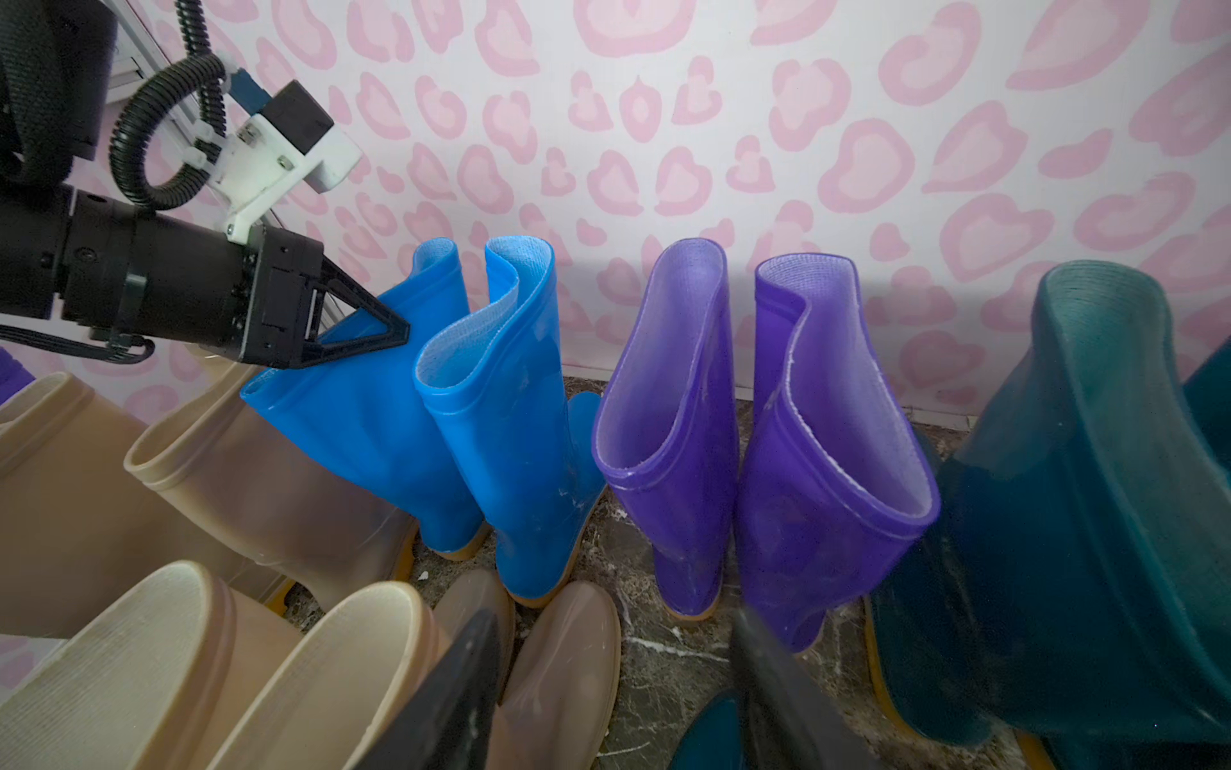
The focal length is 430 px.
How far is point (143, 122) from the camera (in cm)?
18.0
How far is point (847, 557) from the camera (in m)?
0.19
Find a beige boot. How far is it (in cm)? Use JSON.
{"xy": [220, 463], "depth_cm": 27.8}
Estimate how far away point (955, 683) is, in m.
0.24
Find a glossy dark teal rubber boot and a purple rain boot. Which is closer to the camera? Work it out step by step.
Glossy dark teal rubber boot: at (1053, 607), depth ~ 15.8 cm
Purple rain boot: at (664, 426), depth ~ 19.2 cm
Compare the depths: 15.8 < 19.2
Closer to the camera: glossy dark teal rubber boot
